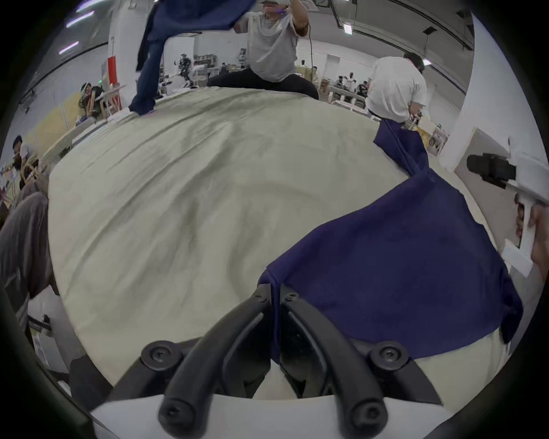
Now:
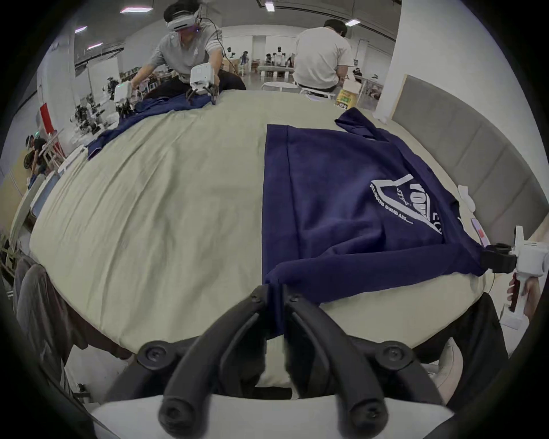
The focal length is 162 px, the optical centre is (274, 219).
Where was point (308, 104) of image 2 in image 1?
hidden
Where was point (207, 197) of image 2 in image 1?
[263, 192]
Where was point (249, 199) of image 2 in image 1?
[323, 215]
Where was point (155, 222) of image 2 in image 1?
[179, 200]
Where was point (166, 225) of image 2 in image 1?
[191, 211]
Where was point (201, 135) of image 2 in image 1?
[269, 122]
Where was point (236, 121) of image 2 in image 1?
[310, 121]
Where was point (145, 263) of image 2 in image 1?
[140, 253]
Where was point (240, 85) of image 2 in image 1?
[314, 93]
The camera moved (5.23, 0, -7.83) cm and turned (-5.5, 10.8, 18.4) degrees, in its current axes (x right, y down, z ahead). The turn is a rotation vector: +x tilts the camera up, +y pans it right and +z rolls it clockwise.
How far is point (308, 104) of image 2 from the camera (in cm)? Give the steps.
In image 1: hidden, so can't triangulate
Depth by eye ≈ 61.3 cm
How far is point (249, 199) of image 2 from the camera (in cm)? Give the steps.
In image 1: (323, 215)
Lens distortion: small
With the camera's turn undone = (323, 215) rotated by (5.5, -10.8, -18.4) degrees = (286, 190)
Shift in x = 286 − 249 = 37 px
Pixels from centre = 286 − 274 = 12 px
Depth = (focal length × move right − pixels from centre × move ahead) ÷ shift = (162 × 5.23 − 12 × (-7.83)) ÷ 37 = (847.26 − (-93.96)) ÷ 37 = 941.22 ÷ 37 = 25.4 cm
